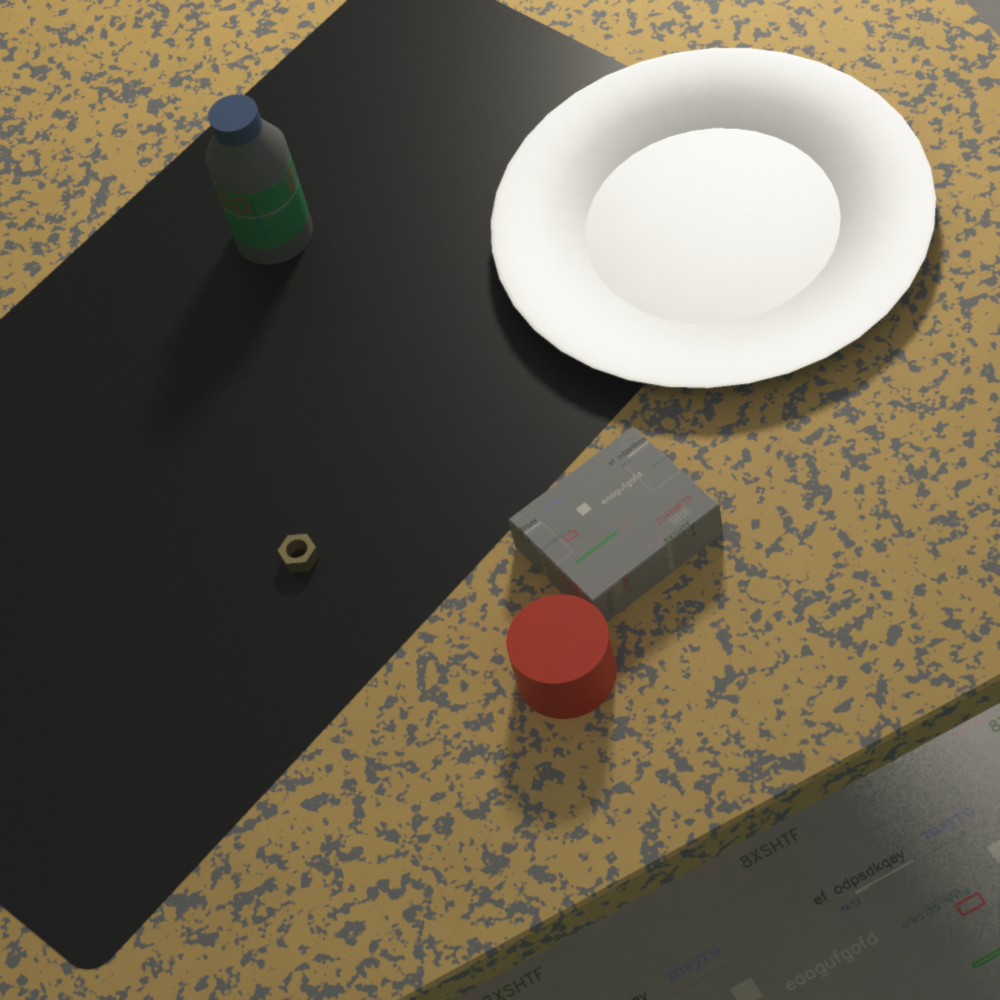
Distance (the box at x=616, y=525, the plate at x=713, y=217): 25 cm
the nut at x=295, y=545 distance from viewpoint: 139 cm
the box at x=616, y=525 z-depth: 133 cm
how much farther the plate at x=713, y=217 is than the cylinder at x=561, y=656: 20 cm
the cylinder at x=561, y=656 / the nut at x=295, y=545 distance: 19 cm
